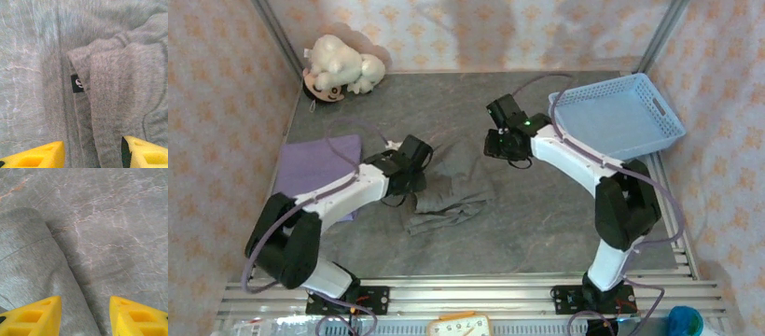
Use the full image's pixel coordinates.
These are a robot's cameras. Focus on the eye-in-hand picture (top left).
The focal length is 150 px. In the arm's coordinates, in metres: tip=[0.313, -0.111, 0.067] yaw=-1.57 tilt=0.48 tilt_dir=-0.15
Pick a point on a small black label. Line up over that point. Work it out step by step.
Small black label: at (77, 84)
Going straight down, the gripper lands at: (88, 124)
Gap right in the picture ≈ -0.011 m
Gap up in the picture ≈ 0.042 m
Picture right, in the arm's axes = (cos(yaw), sin(yaw)) = (cos(-1.57), sin(-1.57)) = (0.001, -1.000)
Picture up, in the arm's axes = (-sin(yaw), cos(yaw)) = (1.000, 0.001)
Move = gap right · picture right + gap up · picture up = -0.011 · (0.001, -1.000) + 0.042 · (1.000, 0.001) = (0.042, 0.011) m
Target = tip + move = (0.313, -0.111) + (0.042, 0.011) = (0.355, -0.100) m
Distance to move = √(0.042² + 0.011²) = 0.043 m
Lined up before moving (within 0.02 m)? 0.043 ≥ 0.02, so no
